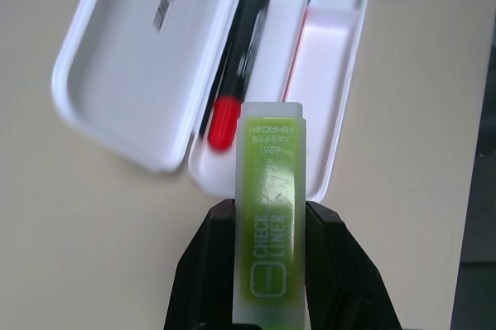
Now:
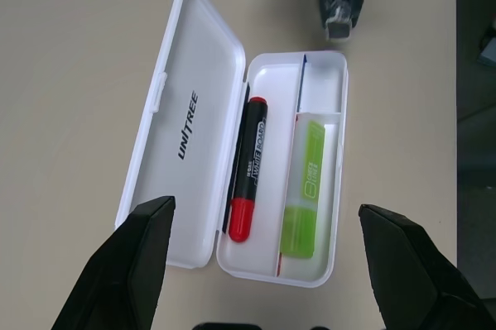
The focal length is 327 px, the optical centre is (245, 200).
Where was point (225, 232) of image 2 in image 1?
[202, 137]
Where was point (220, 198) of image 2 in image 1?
[201, 95]
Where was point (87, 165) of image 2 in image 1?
[38, 48]
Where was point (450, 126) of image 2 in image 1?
[485, 42]
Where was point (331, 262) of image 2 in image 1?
[326, 183]
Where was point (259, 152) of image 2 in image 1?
[255, 48]
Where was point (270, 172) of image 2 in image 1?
[265, 74]
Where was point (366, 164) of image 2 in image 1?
[380, 76]
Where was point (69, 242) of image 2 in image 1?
[7, 137]
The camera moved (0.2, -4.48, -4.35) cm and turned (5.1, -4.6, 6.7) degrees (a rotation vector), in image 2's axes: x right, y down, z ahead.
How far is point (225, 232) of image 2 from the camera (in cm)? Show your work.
Match in image 1: (202, 137)
Lens distortion: small
With the camera's turn undone = (202, 137) rotated by (-5.1, 4.6, -6.7) degrees = (224, 171)
Shift in y = 171 - 232 = -61 px
Pixels from centre = 171 - 200 = -29 px
Depth = (focal length * move down - pixels from centre * move ahead) / shift = (327 * (-4.48) - (-29) * (-4.35)) / (-61) = (-1464.96 - 126.15) / (-61) = -1591.11 / (-61) = 26.1 cm
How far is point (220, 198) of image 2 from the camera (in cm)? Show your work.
Match in image 1: (201, 95)
Lens distortion: small
With the camera's turn undone = (201, 95) rotated by (-5.1, 4.6, -6.7) degrees = (218, 131)
Shift in y = 131 - 198 = -67 px
Pixels from centre = 131 - 200 = -69 px
Depth = (focal length * move down - pixels from centre * move ahead) / shift = (327 * (-4.48) - (-69) * (-4.35)) / (-67) = (-1464.96 - 300.15) / (-67) = -1765.11 / (-67) = 26.3 cm
